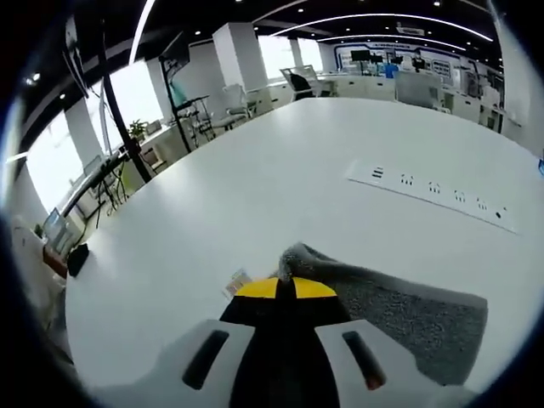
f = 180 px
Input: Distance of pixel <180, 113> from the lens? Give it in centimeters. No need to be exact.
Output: Estimated at 179 cm.
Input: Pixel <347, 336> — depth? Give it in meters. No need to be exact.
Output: It's roughly 0.05 m from the lens.
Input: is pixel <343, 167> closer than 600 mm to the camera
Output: Yep.
